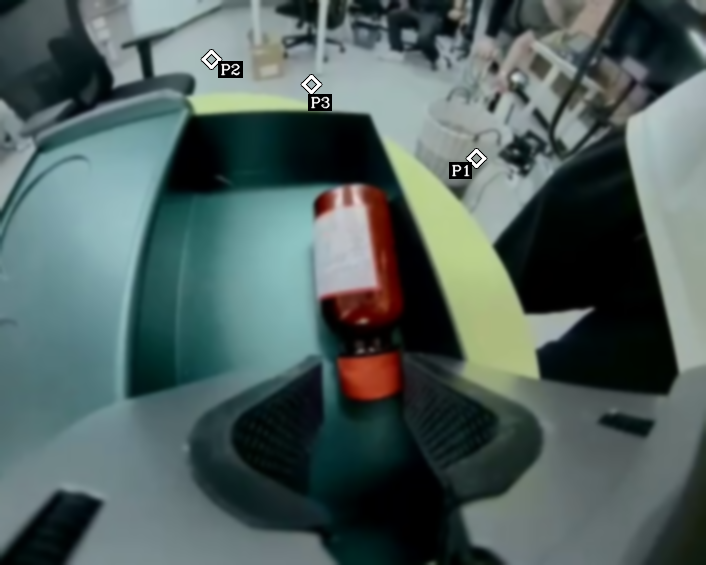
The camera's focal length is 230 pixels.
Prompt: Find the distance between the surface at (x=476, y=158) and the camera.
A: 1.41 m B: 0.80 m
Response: B

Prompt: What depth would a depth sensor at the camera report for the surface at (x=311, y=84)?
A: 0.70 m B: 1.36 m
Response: B

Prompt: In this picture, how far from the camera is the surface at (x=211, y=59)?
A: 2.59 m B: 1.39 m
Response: B

